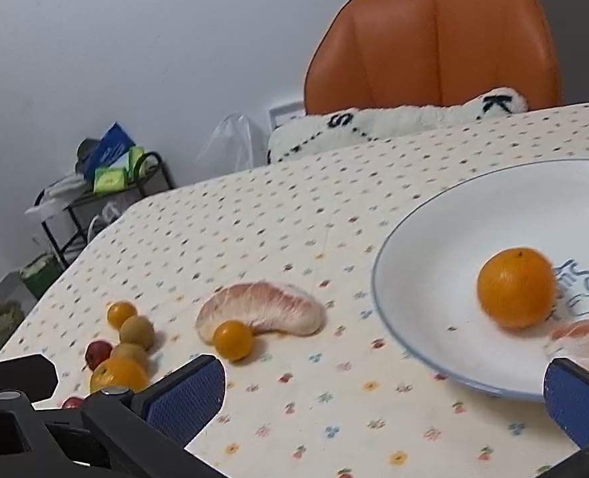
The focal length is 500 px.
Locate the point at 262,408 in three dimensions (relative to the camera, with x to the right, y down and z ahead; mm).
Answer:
(-20, 91, 261)

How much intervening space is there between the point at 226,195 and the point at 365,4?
52.7 cm

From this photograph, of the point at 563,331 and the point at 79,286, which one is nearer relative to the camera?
the point at 563,331

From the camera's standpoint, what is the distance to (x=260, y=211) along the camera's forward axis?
1.596ft

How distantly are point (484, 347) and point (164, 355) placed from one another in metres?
0.21

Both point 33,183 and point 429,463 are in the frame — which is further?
point 33,183

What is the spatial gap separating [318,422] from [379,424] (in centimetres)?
3.2

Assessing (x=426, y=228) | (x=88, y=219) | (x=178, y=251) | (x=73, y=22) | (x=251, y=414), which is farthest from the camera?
(x=88, y=219)

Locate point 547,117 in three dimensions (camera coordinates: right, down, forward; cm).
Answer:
(26.4, -13.2, 46.9)

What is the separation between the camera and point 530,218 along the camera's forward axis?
0.976 feet

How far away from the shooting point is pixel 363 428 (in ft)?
0.74

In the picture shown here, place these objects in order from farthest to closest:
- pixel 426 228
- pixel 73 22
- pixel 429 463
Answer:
pixel 73 22 → pixel 426 228 → pixel 429 463

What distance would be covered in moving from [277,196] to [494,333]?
0.31 metres

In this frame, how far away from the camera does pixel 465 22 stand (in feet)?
2.42

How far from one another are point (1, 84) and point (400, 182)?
2264 mm

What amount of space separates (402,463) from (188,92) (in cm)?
184.4

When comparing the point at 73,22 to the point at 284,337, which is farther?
the point at 73,22

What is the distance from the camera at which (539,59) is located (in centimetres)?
61.9

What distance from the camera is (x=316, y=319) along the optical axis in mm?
301

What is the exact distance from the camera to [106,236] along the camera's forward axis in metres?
0.58

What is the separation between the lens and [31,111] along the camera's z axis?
2.03m

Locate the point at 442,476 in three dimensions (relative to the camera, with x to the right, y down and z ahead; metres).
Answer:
(0.059, 0.101, 0.186)

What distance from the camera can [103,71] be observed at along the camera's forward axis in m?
1.88
